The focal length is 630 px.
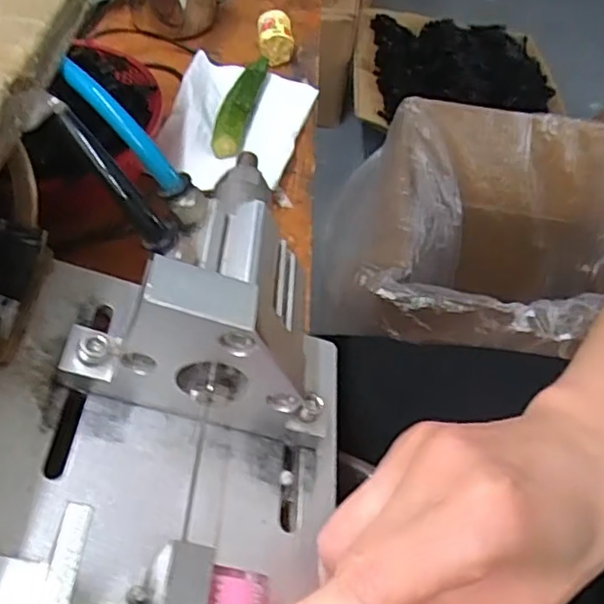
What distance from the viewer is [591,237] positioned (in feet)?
3.392

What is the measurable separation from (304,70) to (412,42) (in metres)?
1.219

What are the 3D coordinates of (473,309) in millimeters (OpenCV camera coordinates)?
(183, 7, 688)

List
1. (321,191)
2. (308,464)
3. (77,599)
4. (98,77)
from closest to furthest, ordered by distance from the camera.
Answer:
(77,599) → (308,464) → (98,77) → (321,191)

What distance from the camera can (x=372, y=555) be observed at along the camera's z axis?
0.597 ft

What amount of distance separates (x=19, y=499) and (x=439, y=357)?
1.191ft

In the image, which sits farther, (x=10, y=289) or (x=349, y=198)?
(x=349, y=198)

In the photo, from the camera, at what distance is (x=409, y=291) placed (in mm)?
701

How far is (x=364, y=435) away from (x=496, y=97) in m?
1.169

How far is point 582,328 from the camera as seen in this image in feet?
2.247

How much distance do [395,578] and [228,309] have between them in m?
0.092

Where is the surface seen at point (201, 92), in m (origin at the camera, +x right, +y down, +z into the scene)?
(-0.069, -0.143, 0.419)

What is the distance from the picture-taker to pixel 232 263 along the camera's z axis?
0.785 feet

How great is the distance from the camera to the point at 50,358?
0.809ft

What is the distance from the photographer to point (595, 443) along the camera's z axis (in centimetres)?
22.1

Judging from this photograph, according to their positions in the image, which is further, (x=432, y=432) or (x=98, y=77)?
(x=98, y=77)

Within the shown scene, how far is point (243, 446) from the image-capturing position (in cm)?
26.0

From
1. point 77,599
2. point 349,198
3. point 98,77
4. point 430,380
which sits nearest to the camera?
point 77,599

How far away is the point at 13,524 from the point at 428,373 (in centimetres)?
35.4

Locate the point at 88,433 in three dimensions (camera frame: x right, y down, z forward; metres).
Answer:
(-0.079, 0.048, 0.236)

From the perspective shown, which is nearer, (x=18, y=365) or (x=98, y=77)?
(x=18, y=365)

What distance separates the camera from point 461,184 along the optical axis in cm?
95.9
